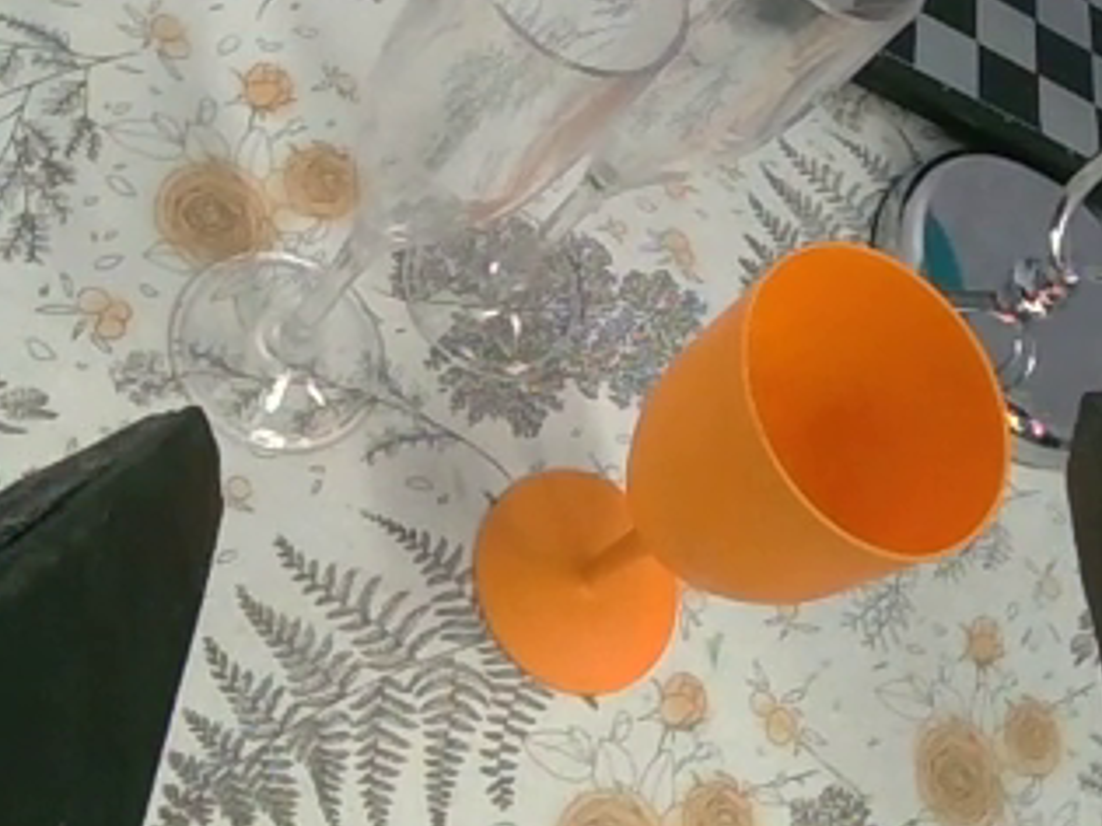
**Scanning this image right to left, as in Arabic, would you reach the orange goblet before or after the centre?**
before

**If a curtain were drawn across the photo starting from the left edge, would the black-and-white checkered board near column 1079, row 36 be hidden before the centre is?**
no

